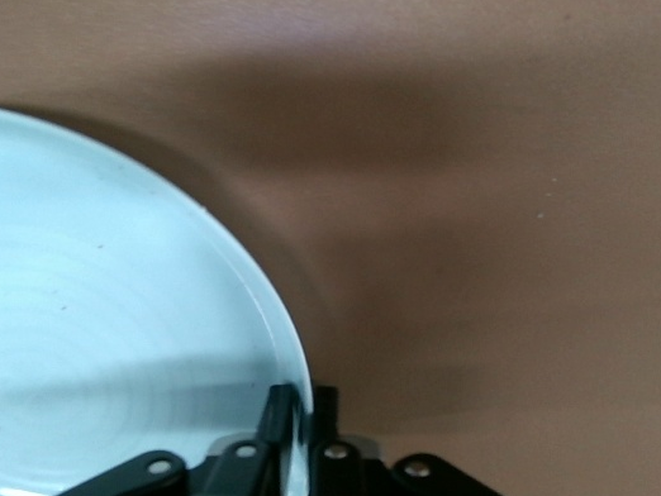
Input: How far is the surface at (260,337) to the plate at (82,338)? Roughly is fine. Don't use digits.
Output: Five centimetres
